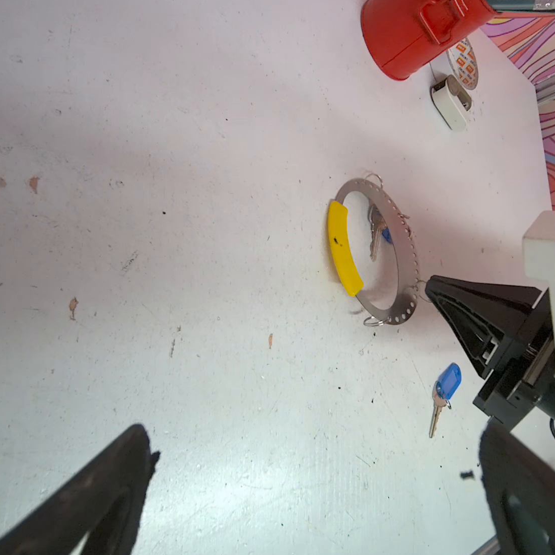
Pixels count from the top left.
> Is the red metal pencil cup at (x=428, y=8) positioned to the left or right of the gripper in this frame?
Right.
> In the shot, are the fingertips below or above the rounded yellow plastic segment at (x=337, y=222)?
Below.
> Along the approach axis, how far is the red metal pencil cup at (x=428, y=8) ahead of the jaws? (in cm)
32.4 cm.
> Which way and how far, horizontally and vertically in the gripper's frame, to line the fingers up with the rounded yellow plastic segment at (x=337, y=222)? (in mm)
Right: 23 mm and down: 23 mm.
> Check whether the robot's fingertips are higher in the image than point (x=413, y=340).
No.
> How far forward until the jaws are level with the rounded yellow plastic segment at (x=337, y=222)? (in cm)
21.7 cm.
